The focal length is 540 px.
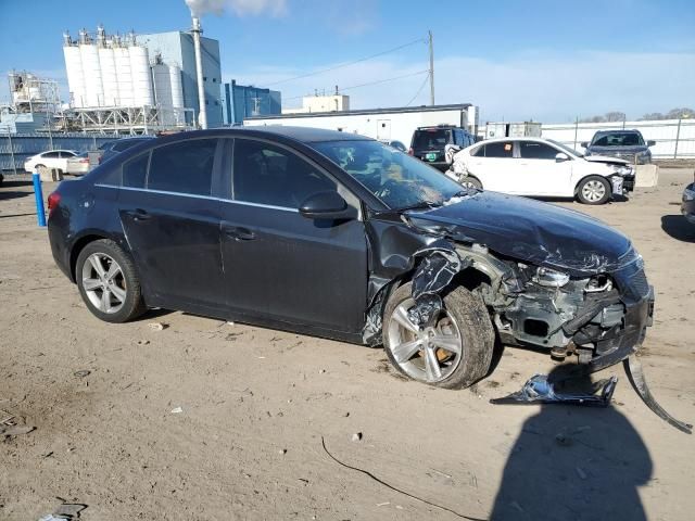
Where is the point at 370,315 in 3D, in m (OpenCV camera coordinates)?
(0.17, 0.39, 3.84)

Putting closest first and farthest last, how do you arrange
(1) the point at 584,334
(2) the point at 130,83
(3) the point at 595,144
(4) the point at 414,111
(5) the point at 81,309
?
(1) the point at 584,334, (5) the point at 81,309, (3) the point at 595,144, (4) the point at 414,111, (2) the point at 130,83

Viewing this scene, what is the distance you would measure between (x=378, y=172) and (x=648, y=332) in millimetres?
2726

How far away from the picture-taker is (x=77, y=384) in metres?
3.92

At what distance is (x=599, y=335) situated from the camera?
138 inches

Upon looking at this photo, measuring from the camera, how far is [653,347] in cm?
430

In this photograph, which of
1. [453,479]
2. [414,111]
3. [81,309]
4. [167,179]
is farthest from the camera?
[414,111]

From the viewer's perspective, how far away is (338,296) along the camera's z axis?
3.85m

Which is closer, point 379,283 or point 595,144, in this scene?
point 379,283

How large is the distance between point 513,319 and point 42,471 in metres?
2.92

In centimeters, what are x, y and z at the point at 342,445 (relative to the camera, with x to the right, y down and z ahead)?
(-3, 106, 309)

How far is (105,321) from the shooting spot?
512 cm

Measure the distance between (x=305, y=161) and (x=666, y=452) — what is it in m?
2.95

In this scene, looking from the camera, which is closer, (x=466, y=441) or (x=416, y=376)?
(x=466, y=441)

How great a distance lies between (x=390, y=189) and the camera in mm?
4062

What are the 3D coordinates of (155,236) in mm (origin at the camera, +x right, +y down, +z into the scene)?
(-1622, -207, 4555)

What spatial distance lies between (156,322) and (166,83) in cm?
5939

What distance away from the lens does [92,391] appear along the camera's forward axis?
3822 millimetres

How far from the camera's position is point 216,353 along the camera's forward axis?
4410 millimetres

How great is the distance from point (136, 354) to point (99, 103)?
60.3m

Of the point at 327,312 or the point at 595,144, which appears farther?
the point at 595,144

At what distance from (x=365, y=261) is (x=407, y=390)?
935mm

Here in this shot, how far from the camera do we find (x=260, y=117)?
3306 centimetres
